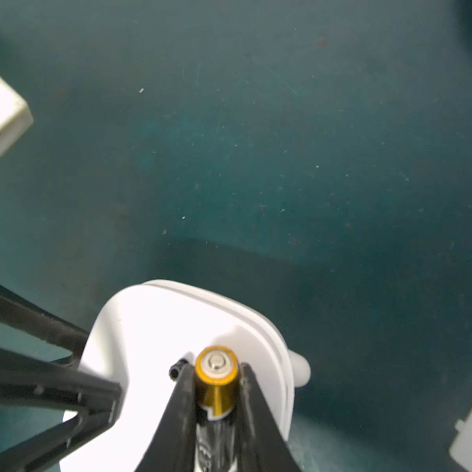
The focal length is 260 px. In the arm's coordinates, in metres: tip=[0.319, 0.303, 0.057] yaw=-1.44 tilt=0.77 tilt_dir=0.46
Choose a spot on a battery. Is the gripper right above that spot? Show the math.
Battery: pixel (217, 379)
Going straight down, the gripper lands at: (236, 360)
Gap right in the image ≈ 0.009 m (measured in the arm's xy plane; from this camera angle, the point appears left of the landing spot)
Gap up in the image ≈ 0.007 m (measured in the arm's xy plane; from this camera angle, the point appears below the landing spot)
Image right, in the arm's axes = (cos(yaw), sin(yaw)) = (cos(-1.44), sin(-1.44)) = (0.130, -0.991)
Image up, in the arm's axes = (-sin(yaw), cos(yaw)) = (0.991, 0.130)
Move = gap right × image right + gap up × image up = 0.009 × (0.130, -0.991) + 0.007 × (0.991, 0.130) = (0.008, -0.008) m
Target = tip + move = (0.319, 0.303) + (0.008, -0.008) = (0.327, 0.295) m
Length of the move = √(0.008² + (-0.008)²) = 0.011 m
Lined up (within 0.02 m)? 0.011 < 0.02, so yes
